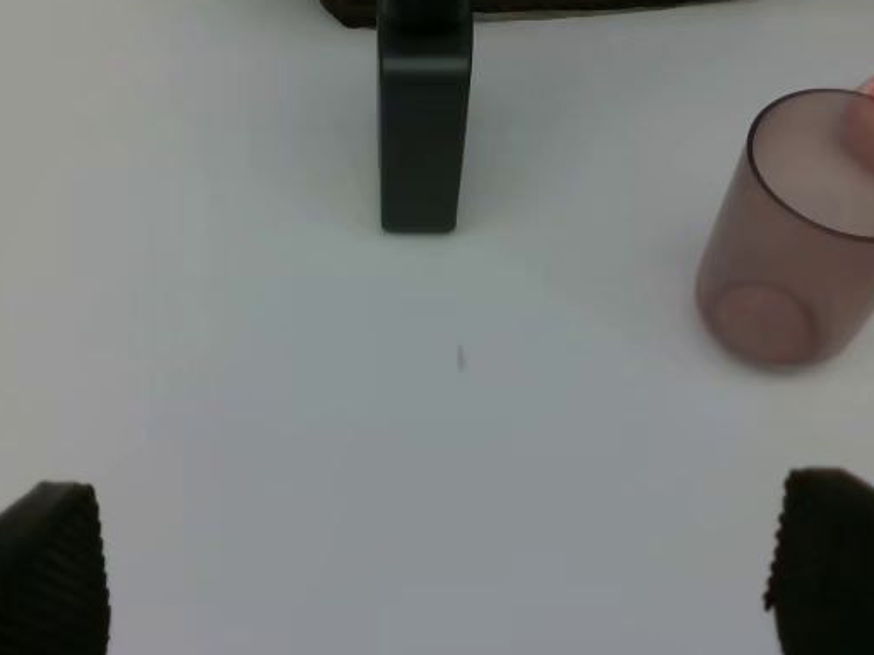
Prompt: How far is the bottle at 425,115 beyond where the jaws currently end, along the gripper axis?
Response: about 26.9 centimeters

